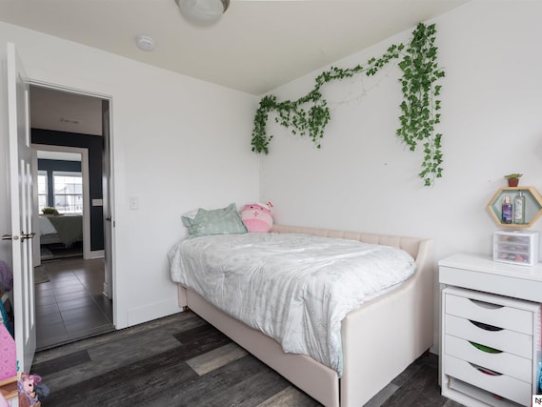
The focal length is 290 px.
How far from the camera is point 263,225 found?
3.33 m

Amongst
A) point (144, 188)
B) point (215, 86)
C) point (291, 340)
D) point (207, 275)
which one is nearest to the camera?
point (291, 340)

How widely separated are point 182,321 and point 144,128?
6.20ft

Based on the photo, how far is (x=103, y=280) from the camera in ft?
13.7

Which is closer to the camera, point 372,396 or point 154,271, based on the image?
point 372,396

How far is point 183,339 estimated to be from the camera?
2422 mm

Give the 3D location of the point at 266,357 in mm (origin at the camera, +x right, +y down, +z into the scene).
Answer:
(-31, 1034, 1938)

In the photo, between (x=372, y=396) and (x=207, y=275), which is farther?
(x=207, y=275)

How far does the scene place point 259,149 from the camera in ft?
11.9

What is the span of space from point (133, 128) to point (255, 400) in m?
2.43

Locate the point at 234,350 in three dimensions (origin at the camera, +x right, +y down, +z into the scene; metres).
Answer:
(-0.28, 1.13, 2.24)

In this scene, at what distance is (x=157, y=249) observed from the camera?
289 centimetres

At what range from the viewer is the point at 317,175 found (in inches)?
119

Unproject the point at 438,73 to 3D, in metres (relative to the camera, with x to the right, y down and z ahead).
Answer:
(1.22, -0.94, 2.09)

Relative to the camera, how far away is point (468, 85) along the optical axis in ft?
6.46

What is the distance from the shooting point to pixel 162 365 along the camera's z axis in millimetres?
2045

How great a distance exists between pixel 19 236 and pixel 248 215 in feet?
6.65

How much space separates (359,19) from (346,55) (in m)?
0.55

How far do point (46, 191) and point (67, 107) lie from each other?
5.85m

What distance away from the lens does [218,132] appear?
11.0 ft

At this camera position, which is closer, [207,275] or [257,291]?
[257,291]

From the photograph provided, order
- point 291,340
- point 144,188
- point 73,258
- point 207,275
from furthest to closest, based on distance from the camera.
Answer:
point 73,258 > point 144,188 > point 207,275 > point 291,340

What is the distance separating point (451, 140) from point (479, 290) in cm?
105
